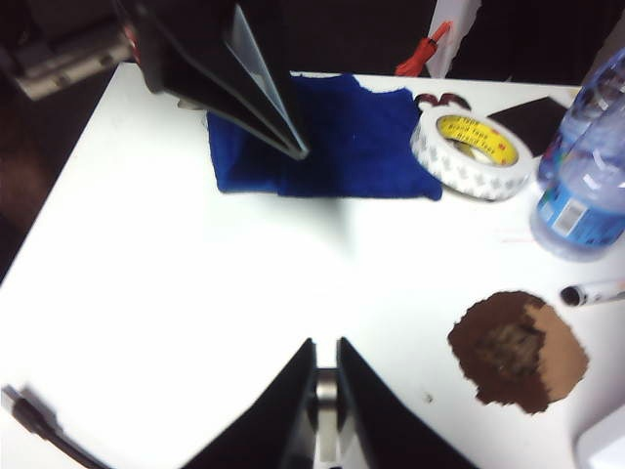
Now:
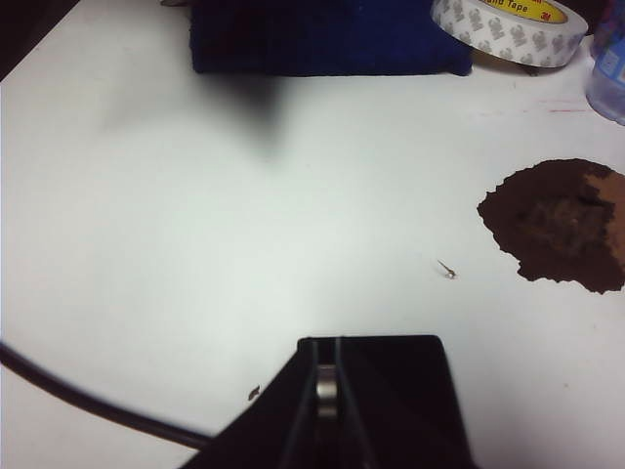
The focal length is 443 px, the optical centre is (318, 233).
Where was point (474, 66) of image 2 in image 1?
[444, 193]
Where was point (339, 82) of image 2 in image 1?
[338, 207]
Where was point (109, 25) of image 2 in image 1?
[136, 131]
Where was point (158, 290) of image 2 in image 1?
[216, 417]
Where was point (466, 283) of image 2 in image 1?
[440, 408]
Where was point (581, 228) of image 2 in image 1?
[521, 356]
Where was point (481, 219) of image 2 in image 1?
[450, 348]
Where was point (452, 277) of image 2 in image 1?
[430, 401]
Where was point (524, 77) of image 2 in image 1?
[483, 204]
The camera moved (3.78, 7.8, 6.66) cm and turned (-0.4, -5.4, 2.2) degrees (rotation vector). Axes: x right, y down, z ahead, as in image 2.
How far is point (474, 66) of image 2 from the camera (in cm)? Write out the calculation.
In image 1: (444, 193)
Lens distortion: small
Corrected for the turn = (444, 193) rotated by (0.4, 5.4, -2.2) degrees = (489, 183)
Shift in y = 183 − 66 = 117 px
Pixels from centre = 183 − 233 = -50 px
Depth = (focal length × move down − pixels from centre × move ahead) ÷ shift = (443 × 7.8 − (-50) × 6.66) ÷ 117 = (3455.4 − (-333)) ÷ 117 = 3788.4 ÷ 117 = 32.4 cm
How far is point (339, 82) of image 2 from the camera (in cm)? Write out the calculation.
In image 1: (338, 207)
Lens distortion: small
Corrected for the turn = (338, 207) rotated by (0.4, 5.4, -2.2) degrees = (379, 202)
Shift in y = 202 − 82 = 120 px
Pixels from centre = 202 − 233 = -31 px
Depth = (focal length × move down − pixels from centre × move ahead) ÷ shift = (443 × 7.8 − (-31) × 6.66) ÷ 120 = (3455.4 − (-206.46)) ÷ 120 = 3661.86 ÷ 120 = 30.5 cm
